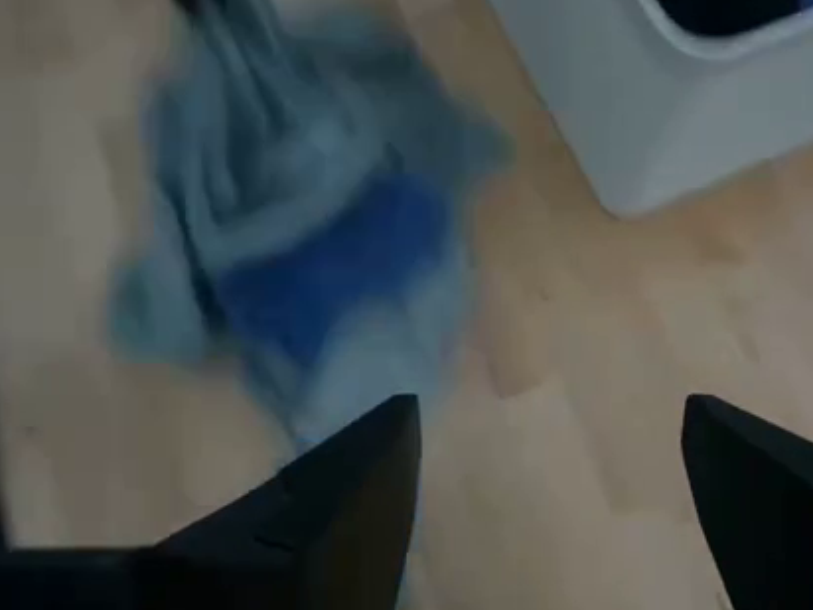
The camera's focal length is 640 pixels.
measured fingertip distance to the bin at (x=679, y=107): 25 cm
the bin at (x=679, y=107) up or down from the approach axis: up
